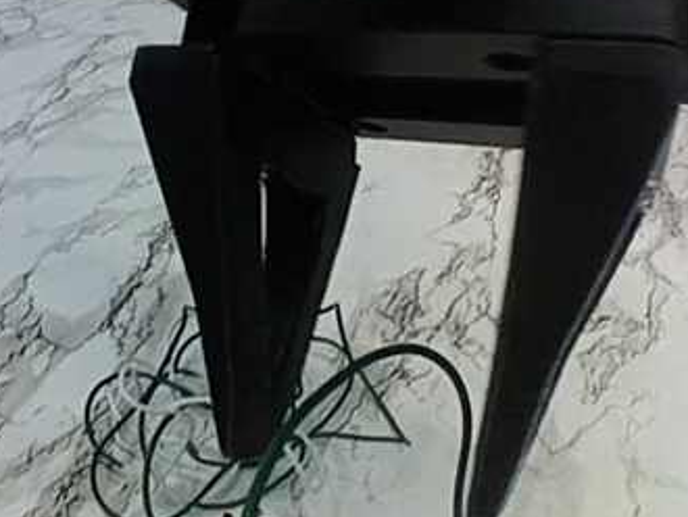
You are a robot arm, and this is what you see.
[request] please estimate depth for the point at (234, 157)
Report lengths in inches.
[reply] 4.6
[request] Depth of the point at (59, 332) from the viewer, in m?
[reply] 0.274
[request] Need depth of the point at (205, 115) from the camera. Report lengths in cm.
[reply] 11.4
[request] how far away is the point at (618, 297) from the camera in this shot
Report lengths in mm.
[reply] 326
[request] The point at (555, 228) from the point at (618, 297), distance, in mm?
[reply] 254
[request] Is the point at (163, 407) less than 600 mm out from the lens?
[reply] Yes.
